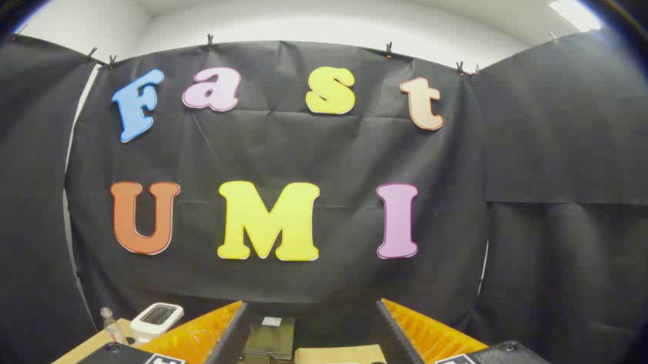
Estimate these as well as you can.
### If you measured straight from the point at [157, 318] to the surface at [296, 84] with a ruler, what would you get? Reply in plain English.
~1099 millimetres

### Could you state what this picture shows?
The picture shows a wide-angle view from a gripper with orange jaws, facing a black cloth decorated with large coloured letters, with a few objects below it.

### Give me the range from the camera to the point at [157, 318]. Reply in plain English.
About 536 millimetres from the camera.

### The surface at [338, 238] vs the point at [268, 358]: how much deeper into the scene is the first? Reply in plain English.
435 millimetres.

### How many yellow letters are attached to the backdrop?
There are two yellow letters.

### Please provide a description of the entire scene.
A black fabric backdrop held up by clips displays large colourful letters reading "Fast UMI" in two rows. Orange gripper jaws extend into view from the bottom of the image. Between and beside them are a dark box-like object, a light brown surface, and a white rounded device next to a small clear bottle.

